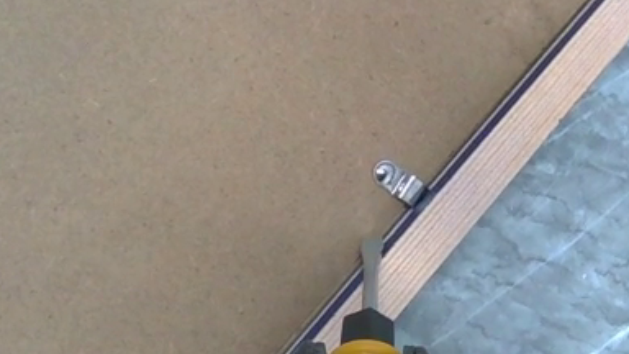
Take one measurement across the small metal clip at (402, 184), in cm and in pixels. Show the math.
True size ≈ 1.6 cm
Edge pixels: (376, 165), (421, 198)
Size in pixels = √((421 − 376)² + (198 − 165)²) = 56 px
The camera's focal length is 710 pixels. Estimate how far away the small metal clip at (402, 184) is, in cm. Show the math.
Distance = focal length × true size / size in pixels = 710 × 1.6 / 56 = 20.3 cm
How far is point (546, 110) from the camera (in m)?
0.211
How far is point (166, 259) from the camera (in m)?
0.185
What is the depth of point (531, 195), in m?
0.234
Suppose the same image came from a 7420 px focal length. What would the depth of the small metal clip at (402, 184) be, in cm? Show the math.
Distance = focal length × true size / size in pixels = 7420 × 1.6 / 56 = 212.0 cm
